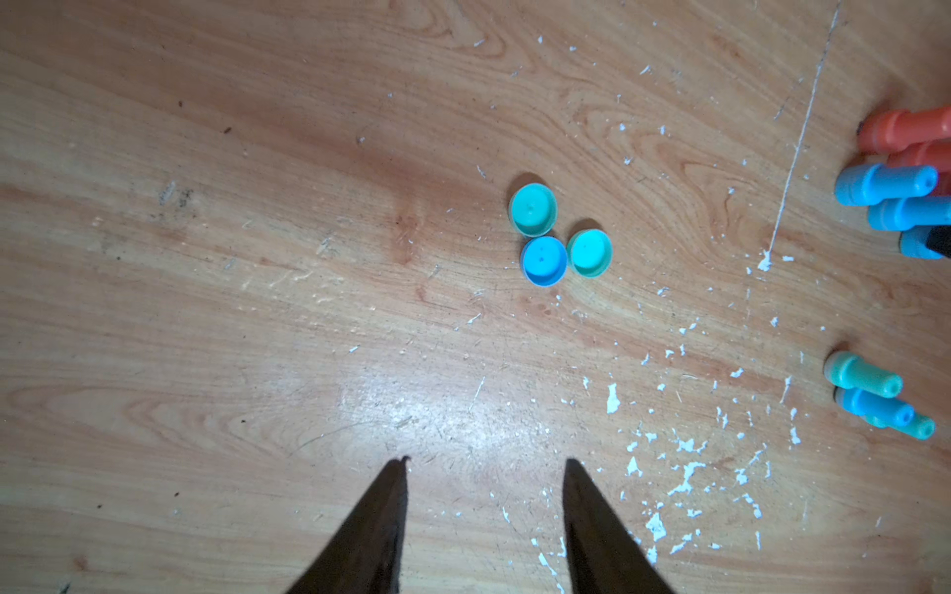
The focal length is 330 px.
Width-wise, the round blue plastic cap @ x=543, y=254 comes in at 2.7 cm.
